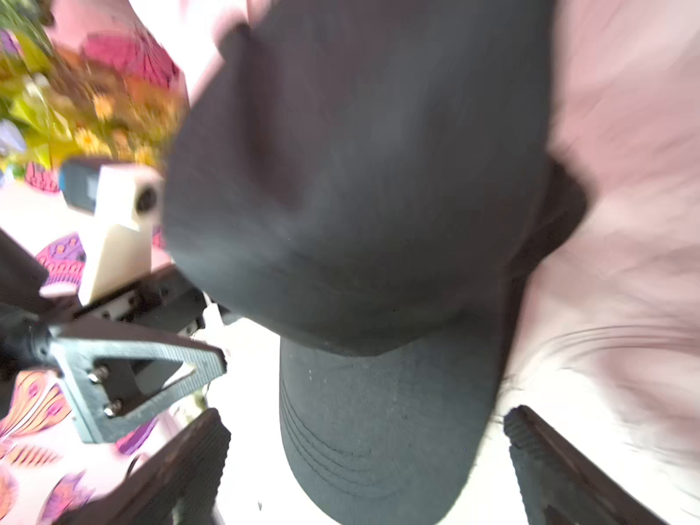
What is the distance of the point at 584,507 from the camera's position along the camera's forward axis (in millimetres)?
62

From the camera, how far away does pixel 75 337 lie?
159 millimetres

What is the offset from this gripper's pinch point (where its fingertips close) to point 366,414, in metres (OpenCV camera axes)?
(0.002, 0.016, 0.040)

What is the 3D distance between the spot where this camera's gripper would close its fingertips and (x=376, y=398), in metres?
0.04

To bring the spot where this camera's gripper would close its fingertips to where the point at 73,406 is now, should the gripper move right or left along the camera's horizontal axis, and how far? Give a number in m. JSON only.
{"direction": "left", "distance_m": 0.150}

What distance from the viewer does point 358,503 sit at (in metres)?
0.14

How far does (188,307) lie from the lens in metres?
0.25

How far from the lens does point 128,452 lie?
0.67 m

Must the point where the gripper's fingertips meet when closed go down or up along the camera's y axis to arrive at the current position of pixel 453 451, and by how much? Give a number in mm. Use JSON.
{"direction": "down", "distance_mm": 19}

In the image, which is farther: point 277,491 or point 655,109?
point 277,491

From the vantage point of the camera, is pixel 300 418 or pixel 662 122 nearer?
pixel 662 122

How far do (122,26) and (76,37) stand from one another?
8.0cm

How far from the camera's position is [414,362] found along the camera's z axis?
0.12 m

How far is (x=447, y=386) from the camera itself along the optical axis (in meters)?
0.11

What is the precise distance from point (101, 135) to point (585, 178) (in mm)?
561

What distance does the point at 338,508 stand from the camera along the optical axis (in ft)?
0.48

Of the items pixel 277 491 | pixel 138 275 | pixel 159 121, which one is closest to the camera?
pixel 138 275

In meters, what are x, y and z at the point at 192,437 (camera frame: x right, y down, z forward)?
(-0.043, 0.044, 0.083)

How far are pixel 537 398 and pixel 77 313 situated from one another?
0.26 m

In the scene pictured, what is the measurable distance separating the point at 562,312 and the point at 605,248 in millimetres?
26

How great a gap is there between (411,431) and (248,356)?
24.7 centimetres

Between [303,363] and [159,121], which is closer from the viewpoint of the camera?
[303,363]

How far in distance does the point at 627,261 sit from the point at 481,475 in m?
0.11

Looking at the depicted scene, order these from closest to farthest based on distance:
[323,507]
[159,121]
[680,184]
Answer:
[680,184], [323,507], [159,121]

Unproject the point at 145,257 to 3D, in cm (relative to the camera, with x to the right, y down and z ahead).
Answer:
(-15.2, -0.4, 22.9)

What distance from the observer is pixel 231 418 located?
0.36 metres

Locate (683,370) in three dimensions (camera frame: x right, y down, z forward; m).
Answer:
(0.104, 0.031, 0.087)
